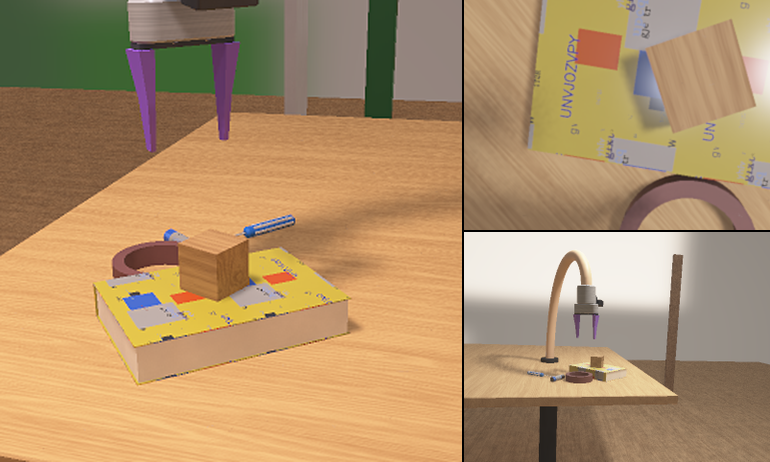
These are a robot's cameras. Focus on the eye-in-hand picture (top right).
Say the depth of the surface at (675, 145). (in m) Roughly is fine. 0.25 m
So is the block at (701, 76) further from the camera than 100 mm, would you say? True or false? True
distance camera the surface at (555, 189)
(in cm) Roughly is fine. 30 cm
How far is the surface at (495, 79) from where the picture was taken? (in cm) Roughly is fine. 30 cm
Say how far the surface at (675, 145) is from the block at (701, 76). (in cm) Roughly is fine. 6 cm
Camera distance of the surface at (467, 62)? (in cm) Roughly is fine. 30 cm
